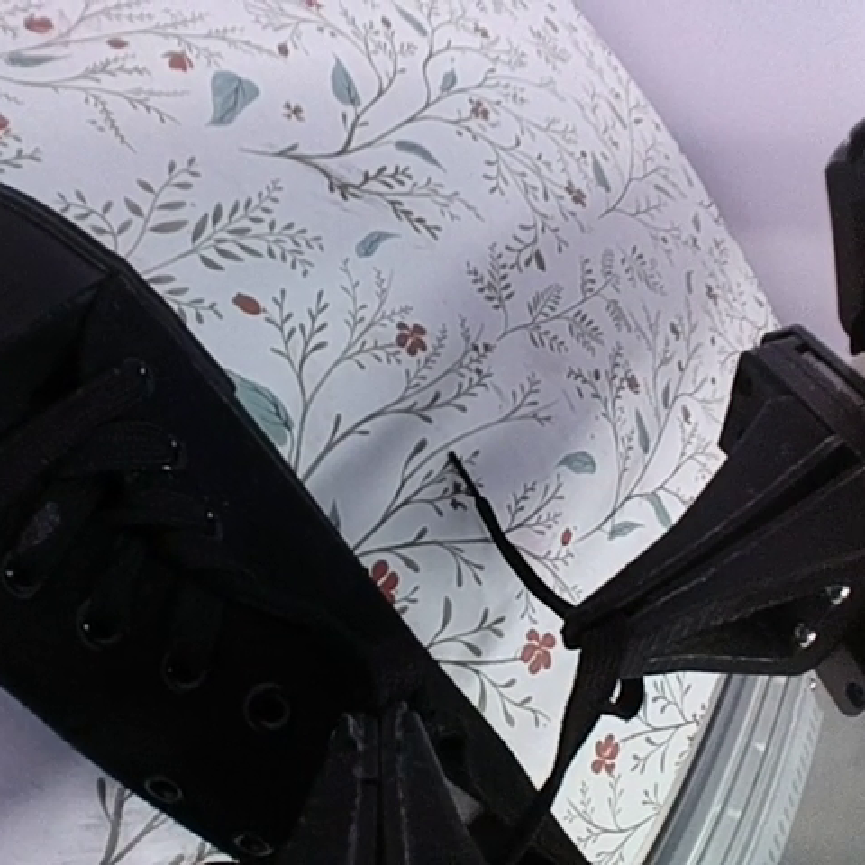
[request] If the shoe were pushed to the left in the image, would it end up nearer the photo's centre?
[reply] No.
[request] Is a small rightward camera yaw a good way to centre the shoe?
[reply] No.
